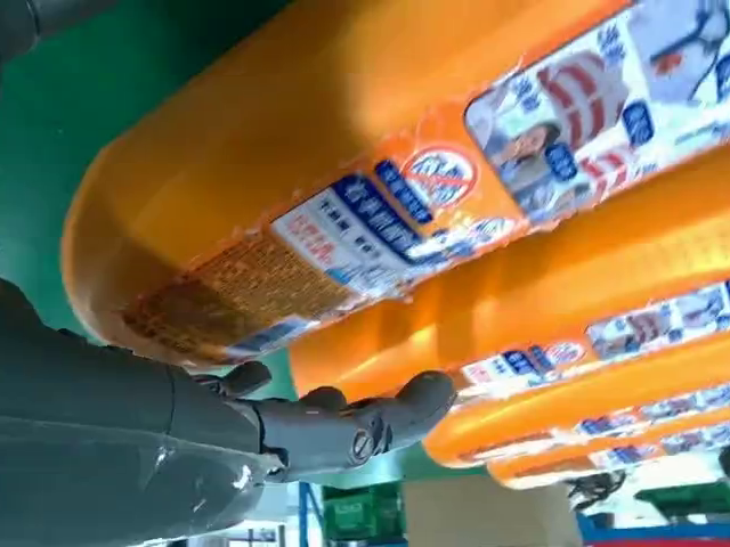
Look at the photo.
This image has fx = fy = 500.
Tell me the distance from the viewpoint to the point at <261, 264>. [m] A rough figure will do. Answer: About 0.12 meters from the camera.
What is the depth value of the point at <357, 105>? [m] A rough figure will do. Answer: Depth: 0.10 meters.
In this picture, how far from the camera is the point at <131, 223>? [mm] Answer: Close to 115 millimeters.
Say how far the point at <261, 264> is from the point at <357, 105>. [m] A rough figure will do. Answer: Approximately 0.05 meters.
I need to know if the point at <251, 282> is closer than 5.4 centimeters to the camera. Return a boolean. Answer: False
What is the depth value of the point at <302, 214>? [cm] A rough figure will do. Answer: Somewhere near 11 centimeters.
